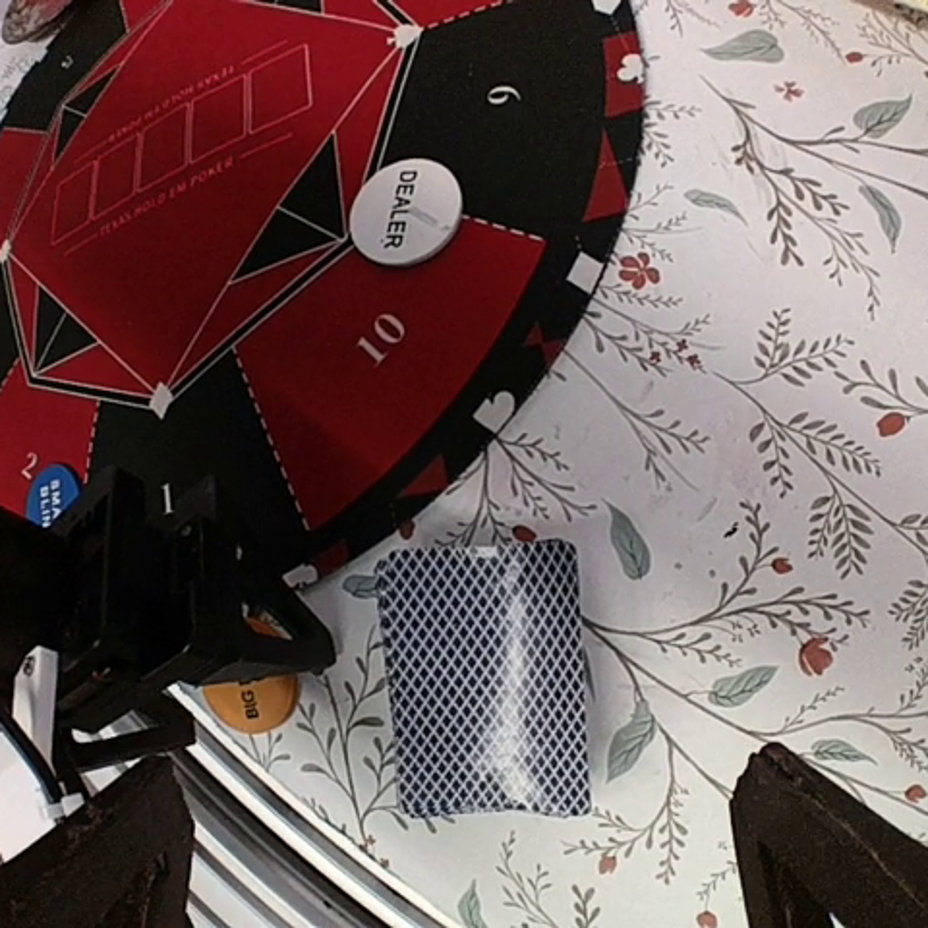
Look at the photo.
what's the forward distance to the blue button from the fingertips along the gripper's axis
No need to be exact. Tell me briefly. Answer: The blue button: 0.20m.
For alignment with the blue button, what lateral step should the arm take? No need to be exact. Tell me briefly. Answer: Estimate: 0.20m left.
